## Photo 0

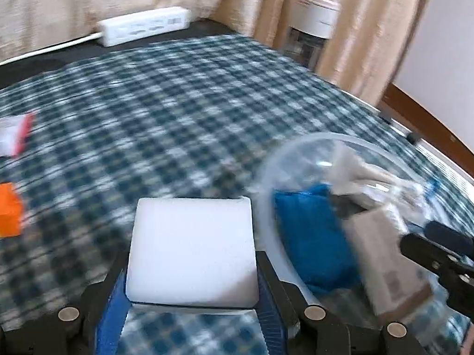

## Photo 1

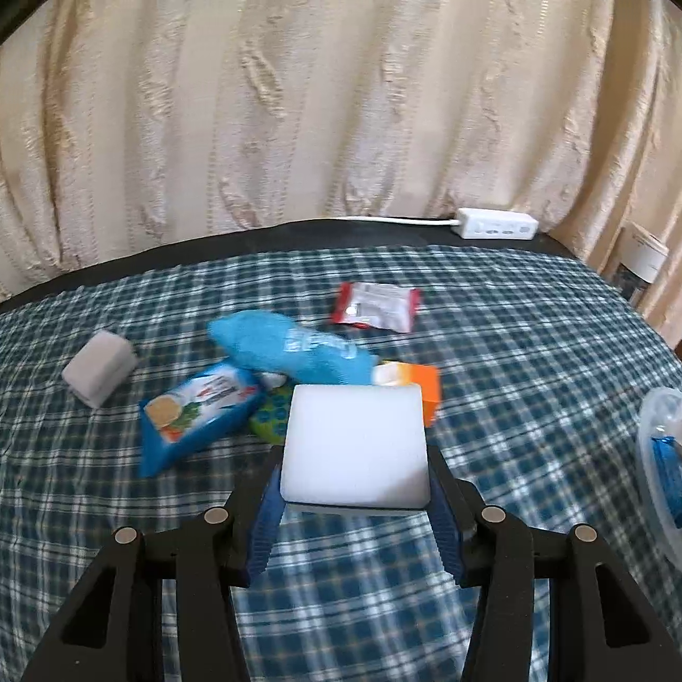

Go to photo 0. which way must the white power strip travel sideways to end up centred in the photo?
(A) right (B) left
A
